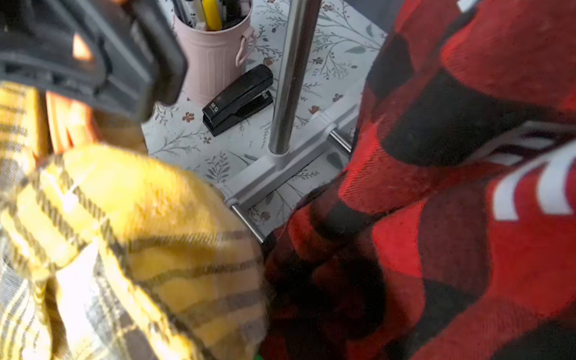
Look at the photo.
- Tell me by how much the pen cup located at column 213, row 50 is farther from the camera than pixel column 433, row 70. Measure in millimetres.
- The depth offset of the pen cup located at column 213, row 50 relative to pixel column 433, row 70 is 261 millimetres.
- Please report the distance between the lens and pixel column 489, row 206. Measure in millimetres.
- Along the camera's viewing axis, pixel column 489, row 206 is 120 millimetres out.
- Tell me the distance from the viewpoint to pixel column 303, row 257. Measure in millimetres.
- Judging by eye, pixel column 303, row 257 is 252 millimetres from the camera.
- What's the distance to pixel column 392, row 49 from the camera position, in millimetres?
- The estimated depth of pixel column 392, row 49 from the camera is 261 millimetres.
